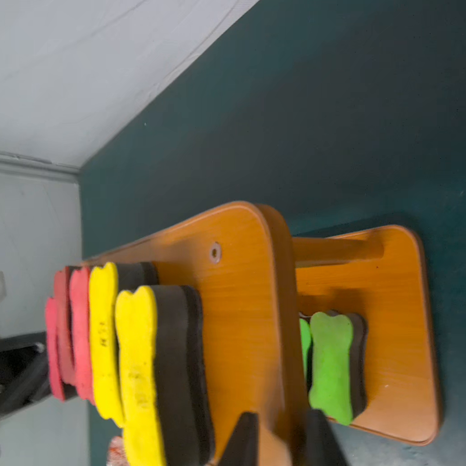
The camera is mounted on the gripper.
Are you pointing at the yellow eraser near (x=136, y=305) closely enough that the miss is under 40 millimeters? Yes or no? no
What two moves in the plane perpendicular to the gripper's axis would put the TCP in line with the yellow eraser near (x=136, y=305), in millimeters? left 58, then up 20
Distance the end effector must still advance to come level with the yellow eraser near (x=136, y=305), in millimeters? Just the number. 37
